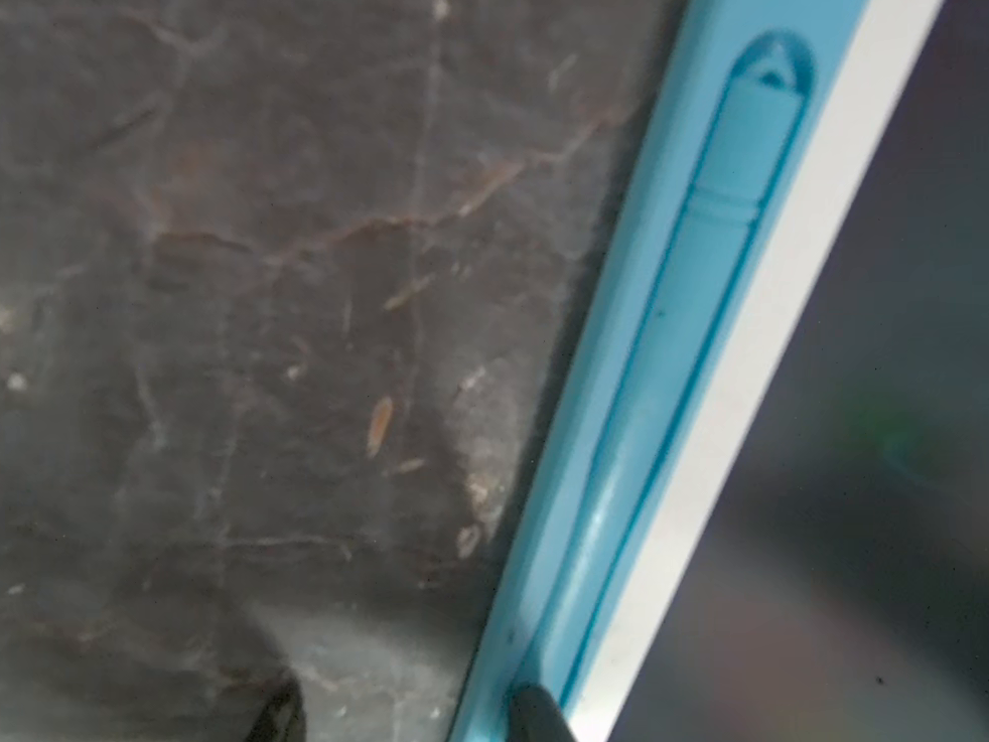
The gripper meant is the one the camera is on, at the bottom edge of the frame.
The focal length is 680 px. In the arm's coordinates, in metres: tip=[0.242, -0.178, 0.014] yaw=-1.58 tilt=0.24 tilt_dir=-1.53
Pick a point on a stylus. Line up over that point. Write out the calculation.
Stylus: pixel (710, 268)
Where the gripper would land: (389, 712)
Gap right in the picture ~ 0.035 m
Gap up in the picture ~ 0.062 m
Picture right, in the arm's axes = (cos(yaw), sin(yaw)) = (cos(-1.58), sin(-1.58)) = (-0.009, -1.000)
Picture up, in the arm's axes = (-sin(yaw), cos(yaw)) = (1.000, -0.009)
Move = gap right * picture right + gap up * picture up = 0.035 * (-0.009, -1.000) + 0.062 * (1.000, -0.009) = (0.062, -0.036) m
New position = tip + move = (0.242, -0.178) + (0.062, -0.036) = (0.304, -0.214) m
Distance to move = sqrt(0.062**2 + (-0.036)**2) = 0.072 m
Already lined up (within 0.02 m)? 0.072 >= 0.02, so no
